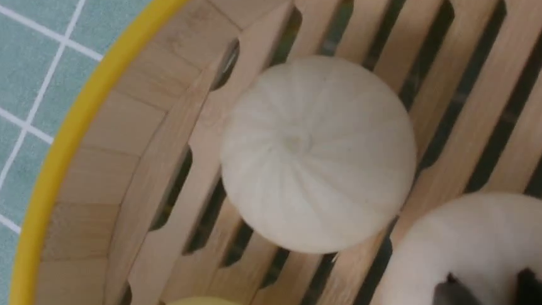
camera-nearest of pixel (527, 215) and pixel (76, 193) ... pixel (527, 215)
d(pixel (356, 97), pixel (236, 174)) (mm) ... 36
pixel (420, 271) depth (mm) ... 125
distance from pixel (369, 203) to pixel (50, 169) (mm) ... 88
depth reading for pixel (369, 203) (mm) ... 139
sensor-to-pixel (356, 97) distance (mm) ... 142
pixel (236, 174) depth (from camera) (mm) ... 146
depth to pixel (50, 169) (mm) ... 159
